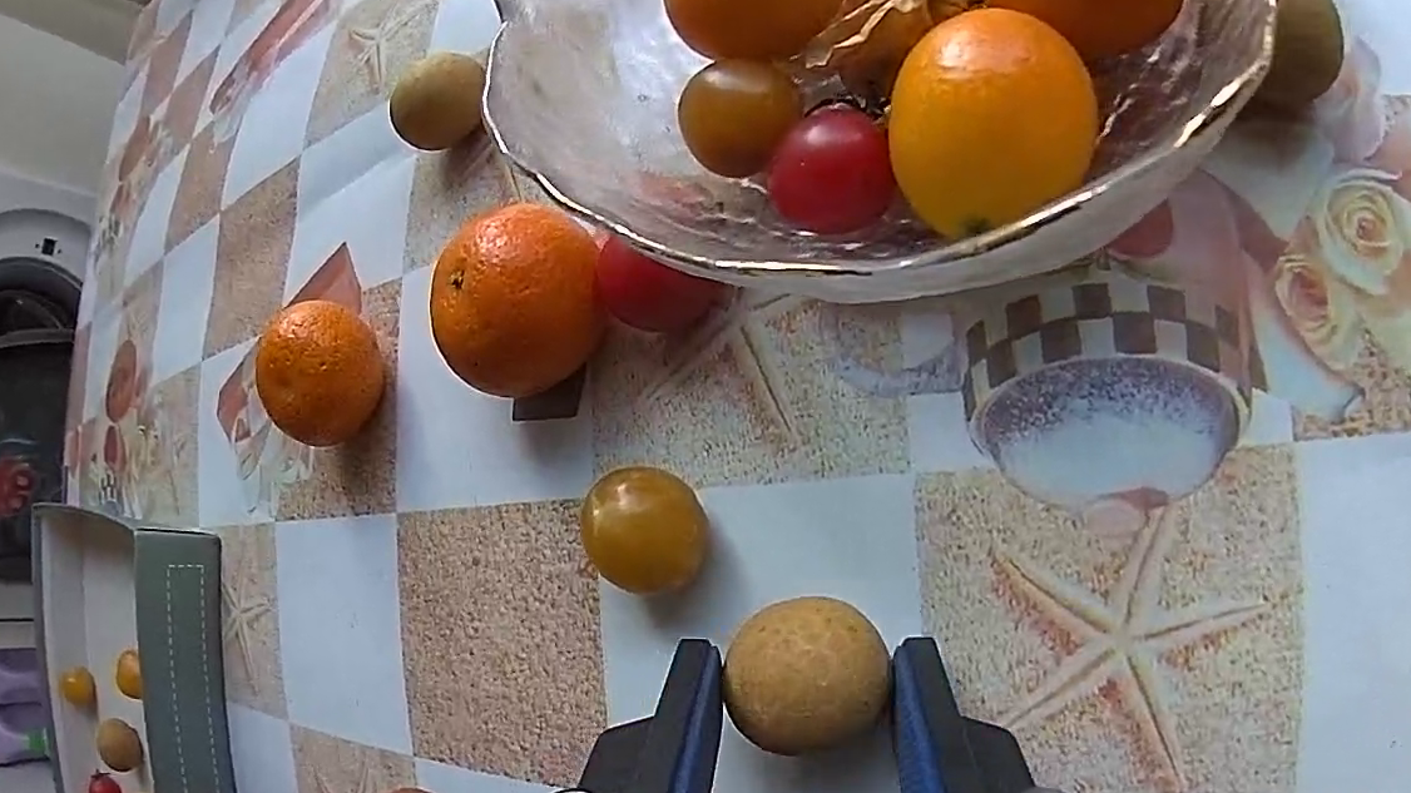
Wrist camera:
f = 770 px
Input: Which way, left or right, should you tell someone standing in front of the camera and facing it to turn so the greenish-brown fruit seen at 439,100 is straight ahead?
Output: right
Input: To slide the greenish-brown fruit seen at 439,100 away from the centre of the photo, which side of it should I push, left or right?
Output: right
